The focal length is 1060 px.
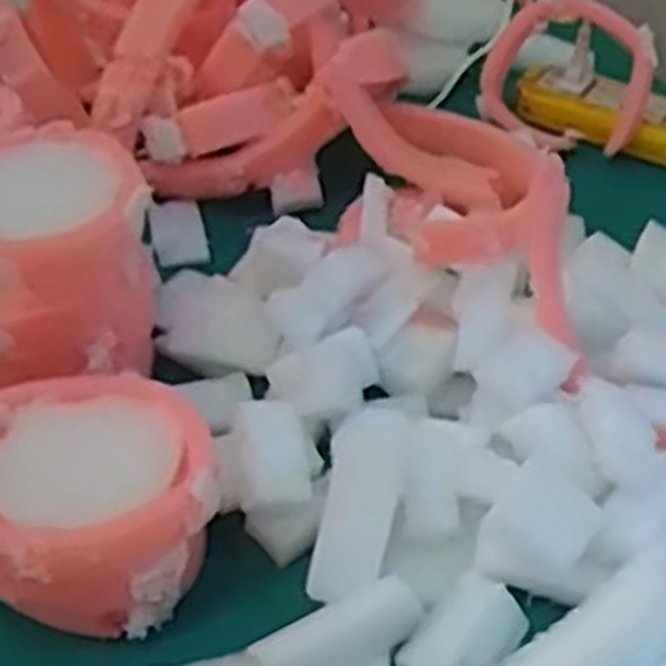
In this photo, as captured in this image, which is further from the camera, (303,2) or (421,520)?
(303,2)

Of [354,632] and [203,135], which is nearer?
[354,632]

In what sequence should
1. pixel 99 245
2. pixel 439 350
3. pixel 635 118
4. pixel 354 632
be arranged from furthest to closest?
1. pixel 635 118
2. pixel 439 350
3. pixel 99 245
4. pixel 354 632

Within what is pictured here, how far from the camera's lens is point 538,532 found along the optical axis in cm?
44.9

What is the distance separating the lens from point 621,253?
60.8 centimetres

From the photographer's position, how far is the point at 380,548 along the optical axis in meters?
0.445

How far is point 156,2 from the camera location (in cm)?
66.9

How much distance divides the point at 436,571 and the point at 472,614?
38mm

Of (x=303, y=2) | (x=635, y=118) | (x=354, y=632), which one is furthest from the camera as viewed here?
(x=635, y=118)

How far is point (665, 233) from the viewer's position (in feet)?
2.004

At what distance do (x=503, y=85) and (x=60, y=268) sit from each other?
40.3 centimetres

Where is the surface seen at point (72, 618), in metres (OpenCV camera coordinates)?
(-0.110, 0.121, 0.447)

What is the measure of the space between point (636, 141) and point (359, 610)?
1.418ft

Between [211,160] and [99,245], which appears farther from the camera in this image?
[211,160]

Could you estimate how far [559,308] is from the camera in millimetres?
529

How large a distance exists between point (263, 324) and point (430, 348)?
0.283 ft

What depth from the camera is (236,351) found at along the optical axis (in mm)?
547

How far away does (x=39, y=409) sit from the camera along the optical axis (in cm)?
46.5

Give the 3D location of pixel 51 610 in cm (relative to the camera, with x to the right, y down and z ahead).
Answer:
(-11.9, 11.7, 45.0)

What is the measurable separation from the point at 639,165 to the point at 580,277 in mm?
190

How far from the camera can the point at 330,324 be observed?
551mm

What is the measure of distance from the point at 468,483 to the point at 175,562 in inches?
5.14

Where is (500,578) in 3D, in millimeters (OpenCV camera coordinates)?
(72, 105, 444)
